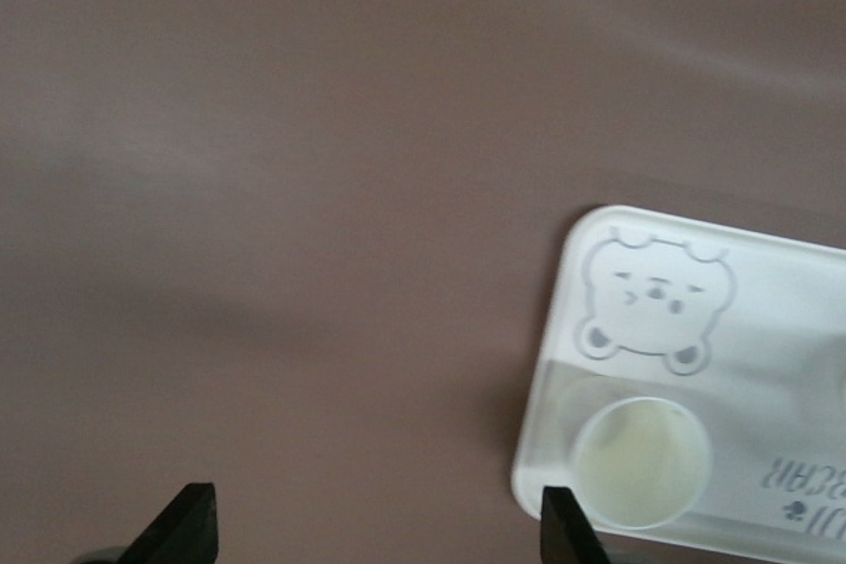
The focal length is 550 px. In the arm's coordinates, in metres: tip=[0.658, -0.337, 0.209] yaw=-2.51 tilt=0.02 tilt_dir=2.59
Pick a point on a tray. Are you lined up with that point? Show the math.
Tray: at (779, 286)
Going straight down, the gripper lands at: (395, 363)
Gap right in the image ≈ 0.260 m
Gap up in the image ≈ 0.049 m
Image right, in the arm's axes = (cos(yaw), sin(yaw)) = (cos(-2.51), sin(-2.51)) = (-0.807, -0.590)
Image up, in the arm's axes = (-sin(yaw), cos(yaw)) = (0.590, -0.807)
Move = gap right · image right + gap up · image up = 0.260 · (-0.807, -0.590) + 0.049 · (0.590, -0.807) = (-0.181, -0.193) m
Goal = tip + move = (0.658, -0.337) + (-0.181, -0.193) = (0.477, -0.530) m
Length of the move = √((-0.181)² + (-0.193)²) = 0.265 m
Lined up (within 0.02 m)? 0.265 ≥ 0.02, so no
